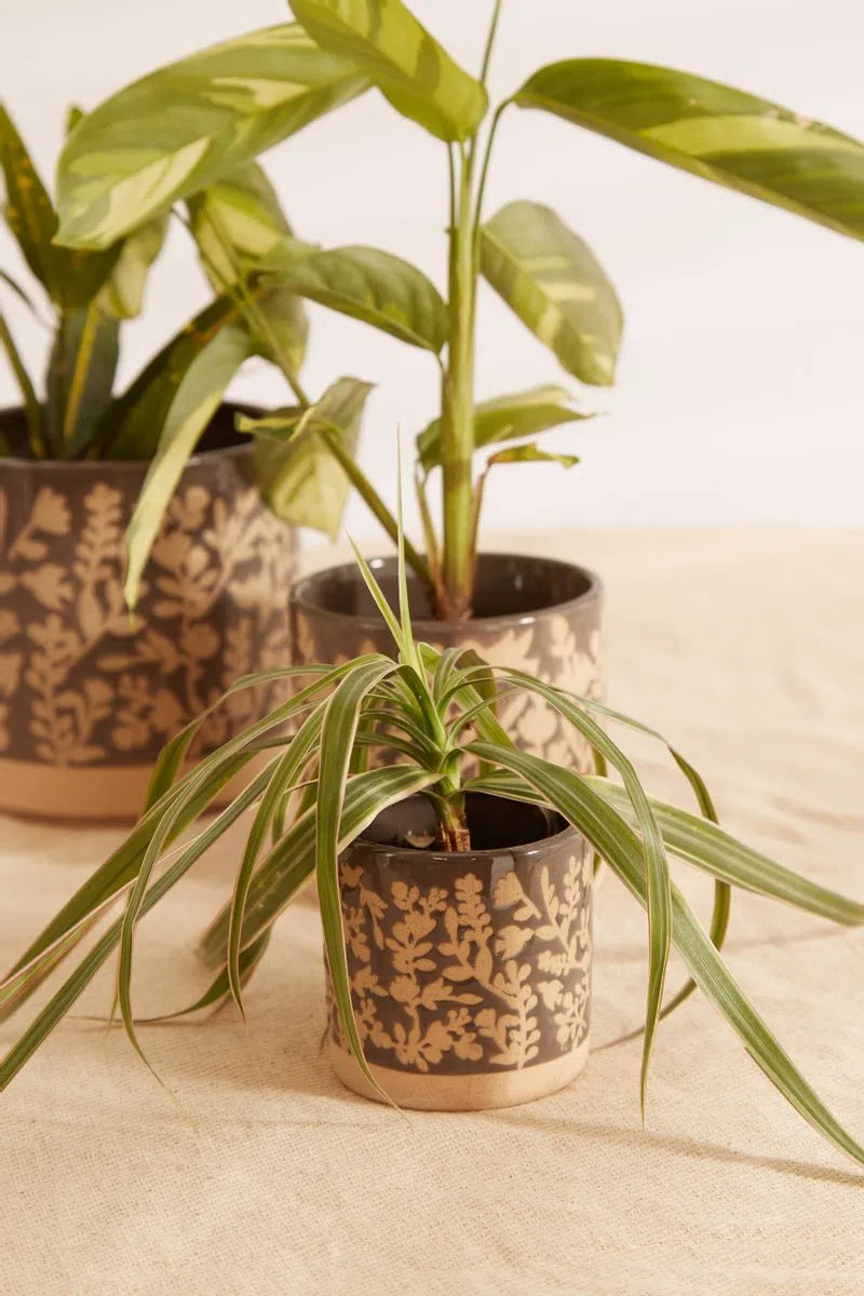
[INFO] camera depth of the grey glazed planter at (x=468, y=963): 104.9 centimeters
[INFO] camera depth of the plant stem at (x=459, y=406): 125.4 centimeters
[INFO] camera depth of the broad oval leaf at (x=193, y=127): 118.3 centimeters
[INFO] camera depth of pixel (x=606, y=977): 120.2 centimeters
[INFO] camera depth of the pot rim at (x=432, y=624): 121.8 centimeters
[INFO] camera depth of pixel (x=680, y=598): 177.4 centimeters
